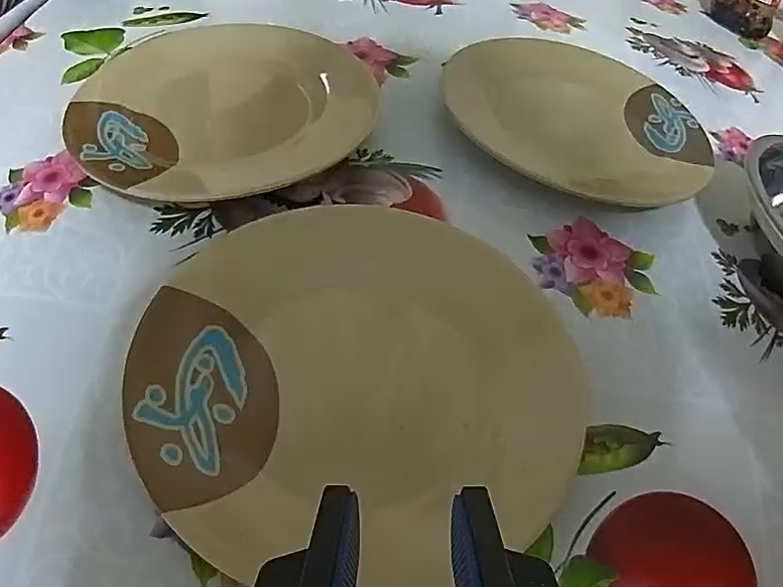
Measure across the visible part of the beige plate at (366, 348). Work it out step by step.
True size: about 14.8 cm
Edge pixels: (129, 353), (579, 455)
Apparent size = sqrt((579 - 129)^2 + (455 - 353)^2) = 461 px
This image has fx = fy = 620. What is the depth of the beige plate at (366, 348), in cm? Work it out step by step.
Distance = focal length * true size / apparent size = 620 * 14.8 / 461 = 19.9 cm
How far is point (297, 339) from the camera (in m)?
0.211
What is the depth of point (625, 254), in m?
0.261
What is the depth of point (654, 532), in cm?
18.9
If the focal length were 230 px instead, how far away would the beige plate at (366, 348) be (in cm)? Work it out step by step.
Distance = focal length * true size / apparent size = 230 * 14.8 / 461 = 7.4 cm
